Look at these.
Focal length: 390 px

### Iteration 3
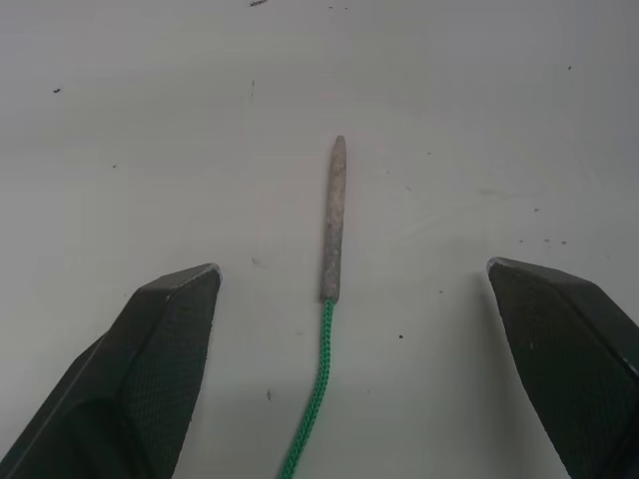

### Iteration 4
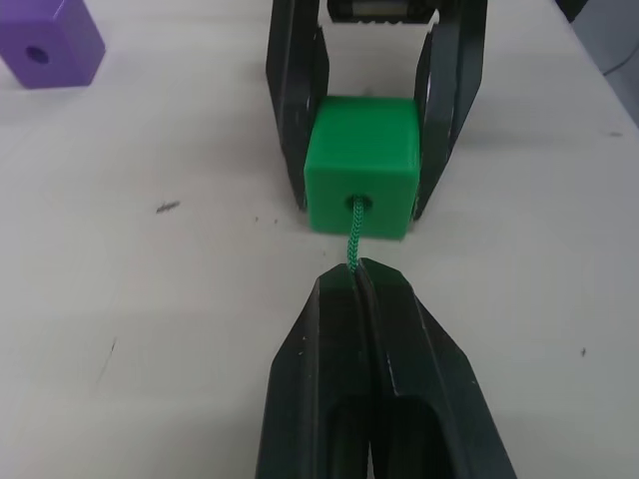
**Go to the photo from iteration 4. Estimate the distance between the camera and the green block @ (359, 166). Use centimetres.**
Close to 9.5 centimeters.

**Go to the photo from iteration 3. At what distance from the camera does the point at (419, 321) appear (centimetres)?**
Roughly 10.2 centimeters from the viewpoint.

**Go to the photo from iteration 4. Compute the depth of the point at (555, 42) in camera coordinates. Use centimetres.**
Around 17.7 centimeters.

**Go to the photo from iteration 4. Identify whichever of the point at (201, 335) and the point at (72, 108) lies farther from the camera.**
The point at (72, 108), it's more distant.

